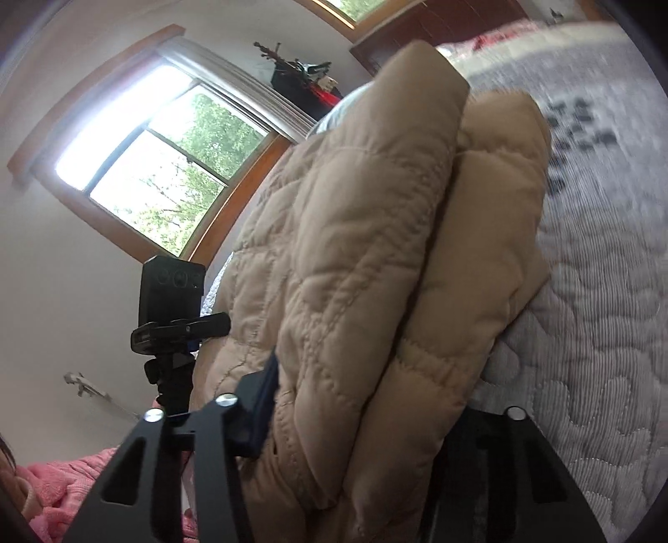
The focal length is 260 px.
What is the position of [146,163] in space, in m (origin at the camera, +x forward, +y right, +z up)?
(1.304, -1.331, 0.857)

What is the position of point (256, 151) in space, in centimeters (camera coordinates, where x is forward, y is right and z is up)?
(177.0, -61.6, 104.8)

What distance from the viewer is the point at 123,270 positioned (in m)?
1.163

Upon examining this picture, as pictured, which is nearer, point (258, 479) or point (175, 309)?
point (258, 479)

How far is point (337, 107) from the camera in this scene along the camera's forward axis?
3.066 ft

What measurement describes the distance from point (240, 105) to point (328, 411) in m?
2.352

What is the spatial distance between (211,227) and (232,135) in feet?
2.832

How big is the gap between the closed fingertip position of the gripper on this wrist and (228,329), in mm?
82

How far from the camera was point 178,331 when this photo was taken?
0.171 metres

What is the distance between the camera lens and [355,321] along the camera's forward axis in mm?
61

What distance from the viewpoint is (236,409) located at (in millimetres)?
75

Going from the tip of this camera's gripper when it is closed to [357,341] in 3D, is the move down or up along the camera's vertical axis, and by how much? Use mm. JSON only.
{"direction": "up", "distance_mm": 22}

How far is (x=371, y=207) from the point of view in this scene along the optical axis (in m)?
0.062

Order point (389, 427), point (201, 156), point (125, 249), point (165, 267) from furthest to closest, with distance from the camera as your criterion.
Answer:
point (201, 156) → point (125, 249) → point (165, 267) → point (389, 427)

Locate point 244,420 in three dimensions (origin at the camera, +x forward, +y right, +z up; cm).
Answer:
(7.2, -3.0, -4.5)

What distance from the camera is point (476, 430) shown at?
0.204ft

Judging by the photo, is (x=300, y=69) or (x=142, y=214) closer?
(x=142, y=214)

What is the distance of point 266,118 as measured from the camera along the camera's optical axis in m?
1.723

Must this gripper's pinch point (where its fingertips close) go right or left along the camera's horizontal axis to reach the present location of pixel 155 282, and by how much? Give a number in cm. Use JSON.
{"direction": "left", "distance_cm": 17.4}

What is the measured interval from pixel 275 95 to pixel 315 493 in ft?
7.607

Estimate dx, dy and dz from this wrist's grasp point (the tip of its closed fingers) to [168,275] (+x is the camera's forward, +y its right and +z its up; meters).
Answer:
(0.089, -0.167, 0.045)

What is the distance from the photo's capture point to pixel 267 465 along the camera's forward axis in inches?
2.65

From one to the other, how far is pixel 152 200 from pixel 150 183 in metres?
0.145

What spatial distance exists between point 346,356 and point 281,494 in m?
0.058

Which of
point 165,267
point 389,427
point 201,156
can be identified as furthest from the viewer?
point 201,156

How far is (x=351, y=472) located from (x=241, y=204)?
182.9cm

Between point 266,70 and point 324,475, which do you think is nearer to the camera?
point 324,475
